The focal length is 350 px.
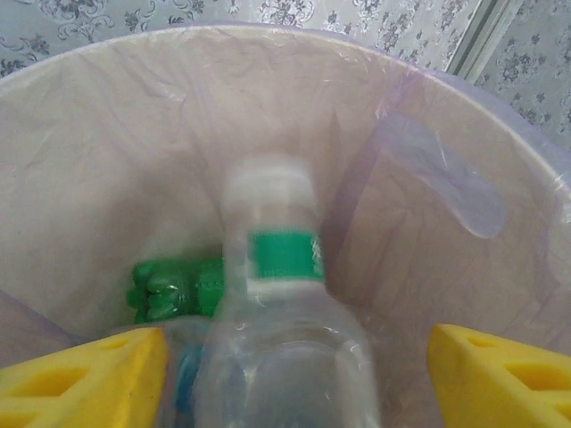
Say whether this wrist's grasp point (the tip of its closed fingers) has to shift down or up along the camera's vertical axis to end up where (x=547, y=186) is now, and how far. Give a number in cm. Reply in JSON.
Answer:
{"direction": "up", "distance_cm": 4.6}

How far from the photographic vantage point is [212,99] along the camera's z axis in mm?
212

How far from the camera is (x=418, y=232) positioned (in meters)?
0.216

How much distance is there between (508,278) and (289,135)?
0.151 meters

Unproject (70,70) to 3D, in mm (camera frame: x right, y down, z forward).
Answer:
(-104, -68, 164)

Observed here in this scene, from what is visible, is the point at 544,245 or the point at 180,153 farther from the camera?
the point at 180,153

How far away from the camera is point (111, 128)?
7.69 inches

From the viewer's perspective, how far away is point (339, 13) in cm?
36.6

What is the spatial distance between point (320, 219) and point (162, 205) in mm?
124

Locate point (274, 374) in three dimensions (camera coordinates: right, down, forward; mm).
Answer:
(-5, 49, 106)

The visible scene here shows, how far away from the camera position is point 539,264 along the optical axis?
141 mm

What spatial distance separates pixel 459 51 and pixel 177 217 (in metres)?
0.546

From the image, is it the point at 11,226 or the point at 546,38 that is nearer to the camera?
the point at 11,226

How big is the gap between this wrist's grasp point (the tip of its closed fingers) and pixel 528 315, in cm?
11.3

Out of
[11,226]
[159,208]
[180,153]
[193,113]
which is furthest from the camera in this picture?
[159,208]

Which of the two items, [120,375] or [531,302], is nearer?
[120,375]

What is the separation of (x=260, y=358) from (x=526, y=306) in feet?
0.383

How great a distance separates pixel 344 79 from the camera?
0.629 ft

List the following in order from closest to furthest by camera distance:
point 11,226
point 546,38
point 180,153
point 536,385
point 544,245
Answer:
point 536,385, point 544,245, point 11,226, point 180,153, point 546,38

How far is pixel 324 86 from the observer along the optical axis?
0.653 feet

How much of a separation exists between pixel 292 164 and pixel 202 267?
123 millimetres

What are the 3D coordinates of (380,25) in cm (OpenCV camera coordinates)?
(10.9, -22.8, 41.9)

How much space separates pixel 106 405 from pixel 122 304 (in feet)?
0.767

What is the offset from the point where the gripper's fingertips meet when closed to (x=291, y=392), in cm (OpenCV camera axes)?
(-0.1, 1.9, 1.3)

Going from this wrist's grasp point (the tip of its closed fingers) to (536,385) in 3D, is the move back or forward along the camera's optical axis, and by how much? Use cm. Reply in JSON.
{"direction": "back", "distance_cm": 2.3}

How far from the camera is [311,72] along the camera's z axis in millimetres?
195

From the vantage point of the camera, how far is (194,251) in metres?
0.319
